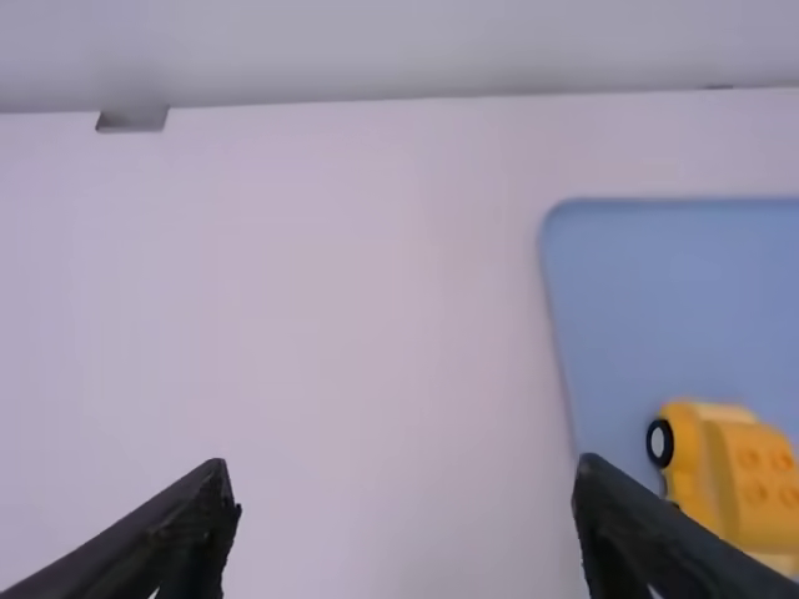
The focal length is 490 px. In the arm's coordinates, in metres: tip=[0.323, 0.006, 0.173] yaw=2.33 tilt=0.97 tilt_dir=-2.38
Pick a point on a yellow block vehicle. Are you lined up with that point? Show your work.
Yellow block vehicle: pixel (749, 482)
Where the gripper would land if lowered vertically: (413, 550)
Error right in the picture ~ 0.165 m
Error up in the picture ~ 0.024 m
Picture right, in the arm's axes = (cos(yaw), sin(yaw)) = (cos(2.33), sin(2.33)) = (-0.688, 0.725)
Picture up, in the arm's axes = (-sin(yaw), cos(yaw)) = (-0.725, -0.688)
Move = error right * picture right + error up * picture up = 0.165 * (-0.688, 0.725) + 0.024 * (-0.725, -0.688) = (-0.131, 0.103) m
New position = tip + move = (0.323, 0.006) + (-0.131, 0.103) = (0.192, 0.109) m
Length of the move = sqrt((-0.131)**2 + 0.103**2) = 0.167 m
Lined up (within 0.02 m)? 0.167 >= 0.02, so no
